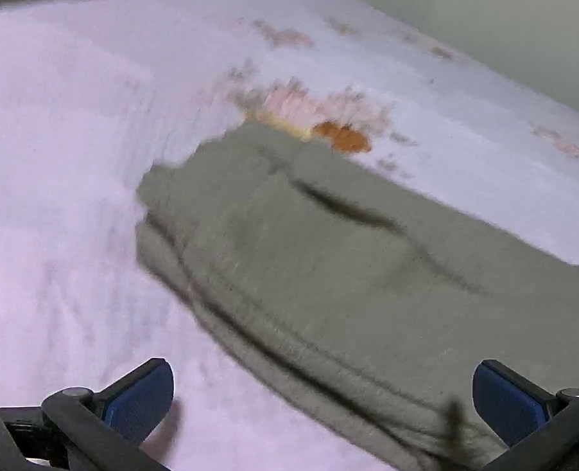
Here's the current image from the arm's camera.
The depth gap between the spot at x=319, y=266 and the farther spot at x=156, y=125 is 12 centimetres.
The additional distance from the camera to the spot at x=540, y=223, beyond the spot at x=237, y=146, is 16 centimetres.
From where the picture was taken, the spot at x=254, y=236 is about 22 centimetres away.
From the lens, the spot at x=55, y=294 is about 19 centimetres away.
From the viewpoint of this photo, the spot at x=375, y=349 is 20 centimetres away.
